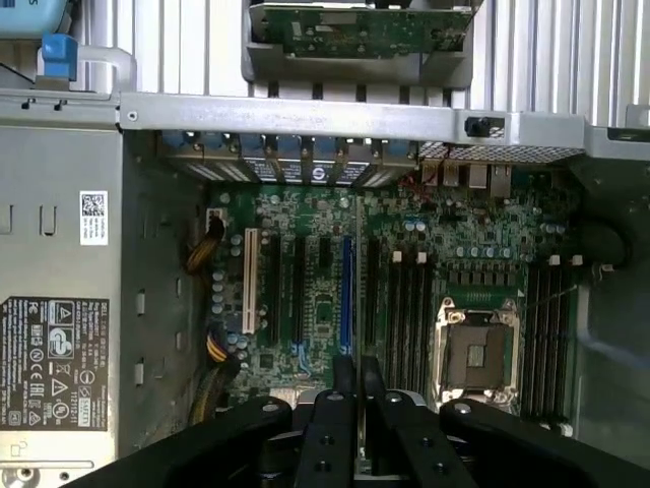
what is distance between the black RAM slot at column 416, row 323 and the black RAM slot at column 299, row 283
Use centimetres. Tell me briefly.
approx 10.6 centimetres
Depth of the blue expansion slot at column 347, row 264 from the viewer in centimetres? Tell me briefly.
Close to 33.8 centimetres.
